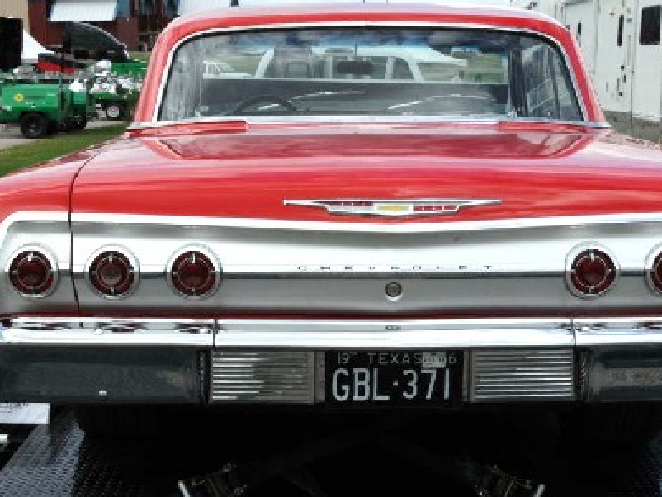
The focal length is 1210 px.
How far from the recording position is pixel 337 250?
2.76 m

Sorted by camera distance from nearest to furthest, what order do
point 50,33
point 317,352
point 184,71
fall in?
point 317,352 → point 184,71 → point 50,33

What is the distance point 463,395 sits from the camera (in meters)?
2.75

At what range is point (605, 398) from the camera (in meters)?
2.73

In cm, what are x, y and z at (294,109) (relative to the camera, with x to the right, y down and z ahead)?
(-13, -51, 444)

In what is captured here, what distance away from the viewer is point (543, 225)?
2771 millimetres

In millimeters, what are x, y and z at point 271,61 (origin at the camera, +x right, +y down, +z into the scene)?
(-226, -709, 4609)

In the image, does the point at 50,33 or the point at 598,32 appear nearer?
the point at 598,32

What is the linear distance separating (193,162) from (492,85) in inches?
74.1

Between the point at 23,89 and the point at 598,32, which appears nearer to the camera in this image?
the point at 598,32

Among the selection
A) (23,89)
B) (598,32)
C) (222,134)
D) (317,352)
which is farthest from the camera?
(23,89)

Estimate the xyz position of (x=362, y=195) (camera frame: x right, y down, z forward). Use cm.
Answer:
(7, -12, 277)

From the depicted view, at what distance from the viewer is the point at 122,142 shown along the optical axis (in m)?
3.82

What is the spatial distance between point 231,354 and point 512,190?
0.74 metres

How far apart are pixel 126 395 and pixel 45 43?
74.3 metres

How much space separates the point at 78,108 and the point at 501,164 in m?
26.0

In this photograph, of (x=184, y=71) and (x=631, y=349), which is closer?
(x=631, y=349)

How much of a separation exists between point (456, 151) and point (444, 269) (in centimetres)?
56

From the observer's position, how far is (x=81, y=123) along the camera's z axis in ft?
94.2

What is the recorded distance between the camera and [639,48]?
1900cm

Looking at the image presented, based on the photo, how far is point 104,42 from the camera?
51.8 meters

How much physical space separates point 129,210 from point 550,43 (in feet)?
7.96

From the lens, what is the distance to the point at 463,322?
9.06ft
